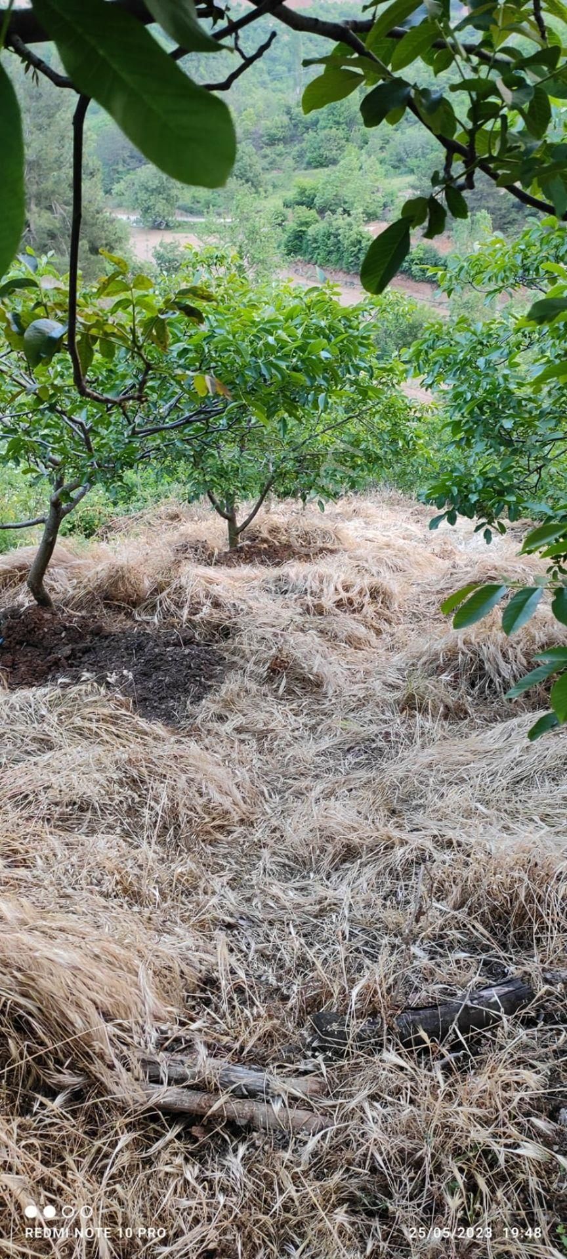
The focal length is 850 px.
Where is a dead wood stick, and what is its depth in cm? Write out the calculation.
Position in the image: (233, 1109)
Opposite edges: (145, 1094), (329, 1127)
Size in pixels = √((329 − 145)² + (1127 − 1094)²) = 187 px
Actual size ≈ 44.9 cm
Distance from the camera = focal length × actual size ÷ size in pixels = 850 × 44.9 ÷ 187 = 204.1 cm
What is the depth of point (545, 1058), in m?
2.131
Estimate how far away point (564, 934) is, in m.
2.467
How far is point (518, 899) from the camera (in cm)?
254.8
